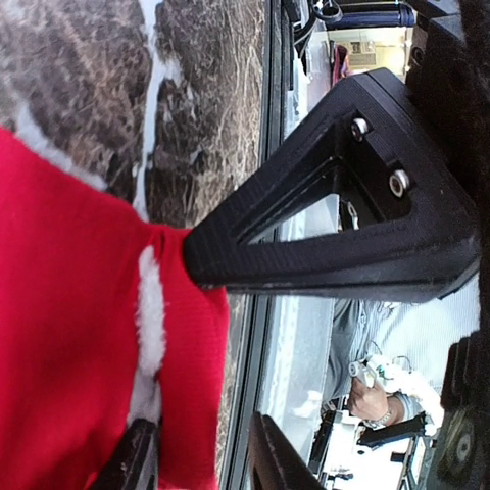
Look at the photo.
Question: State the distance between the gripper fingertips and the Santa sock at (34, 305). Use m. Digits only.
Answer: 0.060

